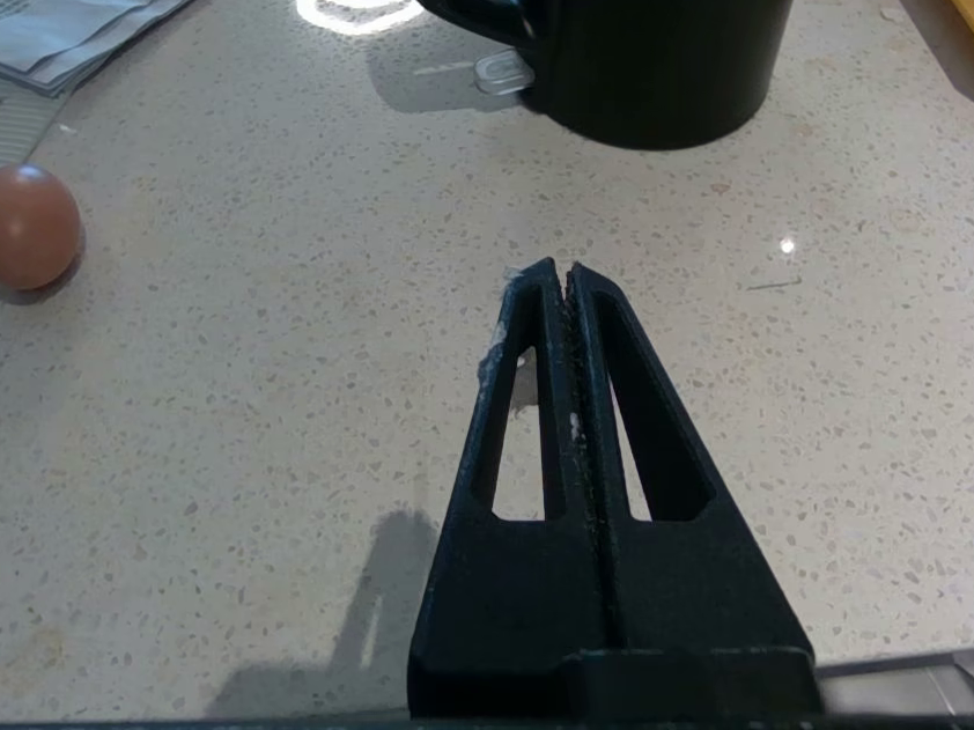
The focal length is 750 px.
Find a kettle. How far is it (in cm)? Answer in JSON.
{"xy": [643, 16], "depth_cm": 32.9}
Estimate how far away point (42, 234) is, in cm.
32.2
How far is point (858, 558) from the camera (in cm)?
26.6
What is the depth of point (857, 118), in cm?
39.6
